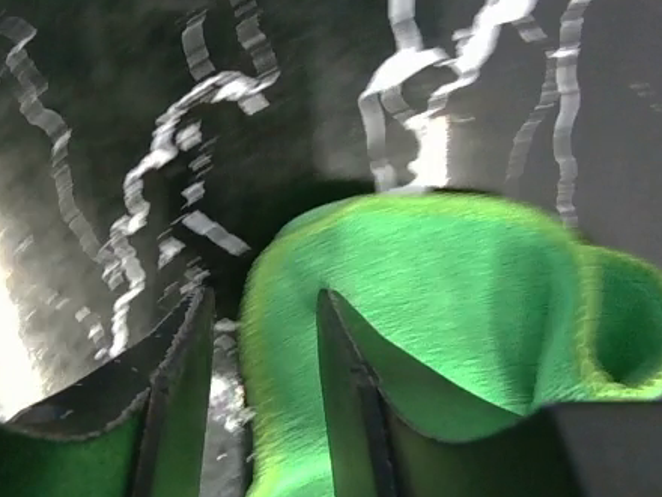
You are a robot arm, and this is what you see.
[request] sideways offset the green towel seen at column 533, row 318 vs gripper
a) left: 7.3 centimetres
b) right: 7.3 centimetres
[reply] b)
